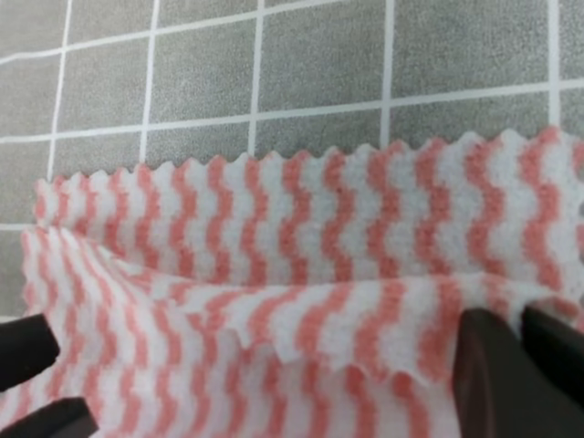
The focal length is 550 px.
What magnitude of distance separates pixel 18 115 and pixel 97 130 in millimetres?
48

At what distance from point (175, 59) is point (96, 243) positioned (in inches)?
3.05

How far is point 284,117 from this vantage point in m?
0.19

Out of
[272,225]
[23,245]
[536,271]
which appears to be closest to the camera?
[536,271]

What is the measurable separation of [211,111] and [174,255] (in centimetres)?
5.5

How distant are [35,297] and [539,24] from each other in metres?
0.20

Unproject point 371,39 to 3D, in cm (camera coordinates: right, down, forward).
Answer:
(3.0, -6.5, 18.5)

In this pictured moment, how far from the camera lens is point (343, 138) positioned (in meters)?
0.18

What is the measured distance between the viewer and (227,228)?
19.5 centimetres

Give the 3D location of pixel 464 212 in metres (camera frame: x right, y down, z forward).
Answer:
(0.049, -0.006, 0.151)

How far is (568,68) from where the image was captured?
159mm

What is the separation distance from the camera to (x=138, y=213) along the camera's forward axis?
0.21 m

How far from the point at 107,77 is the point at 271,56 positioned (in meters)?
0.07

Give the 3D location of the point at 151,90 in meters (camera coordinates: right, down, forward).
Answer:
(-0.052, -0.057, 0.221)

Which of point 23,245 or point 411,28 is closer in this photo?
point 411,28

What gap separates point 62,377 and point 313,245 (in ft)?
0.32

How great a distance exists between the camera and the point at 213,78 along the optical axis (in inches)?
8.24

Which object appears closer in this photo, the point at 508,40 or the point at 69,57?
the point at 508,40

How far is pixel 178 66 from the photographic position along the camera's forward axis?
0.712 feet

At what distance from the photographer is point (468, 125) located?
167mm

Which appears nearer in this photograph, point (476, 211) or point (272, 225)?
point (476, 211)

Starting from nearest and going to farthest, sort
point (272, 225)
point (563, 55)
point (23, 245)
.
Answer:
point (563, 55) → point (272, 225) → point (23, 245)

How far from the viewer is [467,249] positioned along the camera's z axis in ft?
0.48
